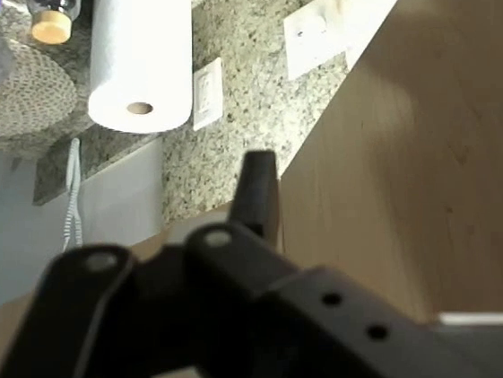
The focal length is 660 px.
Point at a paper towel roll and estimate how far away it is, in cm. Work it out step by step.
Pixel: (143, 25)
Edges: (92, 34), (191, 34)
Span in the image = 191 − 92 = 99 px
Real span ≈ 15.1 cm
Distance = focal length × real span ÷ span in the image = 660 × 15.1 ÷ 99 = 100.7 cm
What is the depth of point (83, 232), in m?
1.315
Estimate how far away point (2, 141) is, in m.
1.414
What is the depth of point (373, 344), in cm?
8.3
